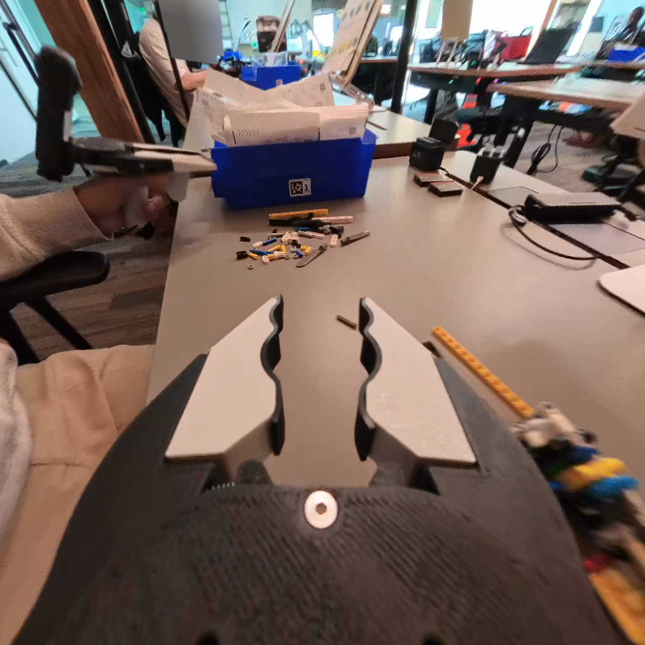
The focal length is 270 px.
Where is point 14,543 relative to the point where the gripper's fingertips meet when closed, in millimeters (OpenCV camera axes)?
(-201, 159, 24)

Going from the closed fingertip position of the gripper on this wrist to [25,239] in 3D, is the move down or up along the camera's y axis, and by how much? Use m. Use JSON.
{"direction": "up", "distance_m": 0.085}

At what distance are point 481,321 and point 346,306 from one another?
0.487ft

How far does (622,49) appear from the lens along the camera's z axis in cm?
292.3

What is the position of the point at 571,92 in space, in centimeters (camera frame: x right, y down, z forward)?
(130.1, -120.1, 141.2)

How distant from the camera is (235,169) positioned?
1.465 ft

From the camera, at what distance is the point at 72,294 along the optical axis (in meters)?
1.445

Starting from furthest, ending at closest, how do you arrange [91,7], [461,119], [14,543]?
[461,119] > [91,7] > [14,543]

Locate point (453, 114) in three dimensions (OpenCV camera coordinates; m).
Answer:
(1.391, -2.222, 2.885)

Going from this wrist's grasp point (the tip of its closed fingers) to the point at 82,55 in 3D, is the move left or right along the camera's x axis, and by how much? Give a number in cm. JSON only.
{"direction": "left", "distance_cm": 107.0}

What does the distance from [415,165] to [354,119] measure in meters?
0.299

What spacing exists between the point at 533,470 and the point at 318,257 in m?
0.356

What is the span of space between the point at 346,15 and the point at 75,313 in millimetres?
1762

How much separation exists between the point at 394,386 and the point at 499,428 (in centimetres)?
2.8

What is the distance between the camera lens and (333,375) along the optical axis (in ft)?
0.816

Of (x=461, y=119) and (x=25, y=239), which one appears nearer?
(x=25, y=239)

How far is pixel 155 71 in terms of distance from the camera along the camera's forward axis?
1.660m

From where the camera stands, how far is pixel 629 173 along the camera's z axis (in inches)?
90.55

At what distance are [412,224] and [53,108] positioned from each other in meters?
0.470

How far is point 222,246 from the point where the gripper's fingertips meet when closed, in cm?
31.8

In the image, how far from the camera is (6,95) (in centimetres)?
322.9

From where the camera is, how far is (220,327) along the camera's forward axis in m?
0.293

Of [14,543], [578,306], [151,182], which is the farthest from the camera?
[151,182]

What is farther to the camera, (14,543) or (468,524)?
(14,543)

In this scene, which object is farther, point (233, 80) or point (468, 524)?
point (233, 80)

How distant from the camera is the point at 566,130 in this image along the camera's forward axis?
11.474ft

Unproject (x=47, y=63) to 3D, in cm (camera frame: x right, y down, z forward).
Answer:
(-27.0, -25.4, 26.6)
